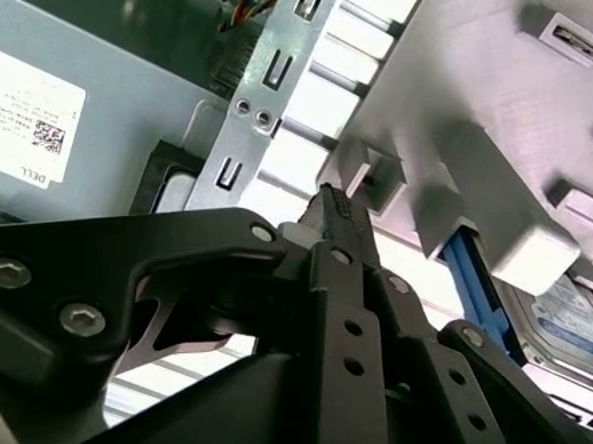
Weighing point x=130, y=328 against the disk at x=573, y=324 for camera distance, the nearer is point x=130, y=328.
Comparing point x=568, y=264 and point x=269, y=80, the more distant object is point x=568, y=264.
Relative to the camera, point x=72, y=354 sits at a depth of 2.8 inches.
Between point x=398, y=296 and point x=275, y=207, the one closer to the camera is point x=398, y=296.
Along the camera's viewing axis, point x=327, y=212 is 5.9 inches out.
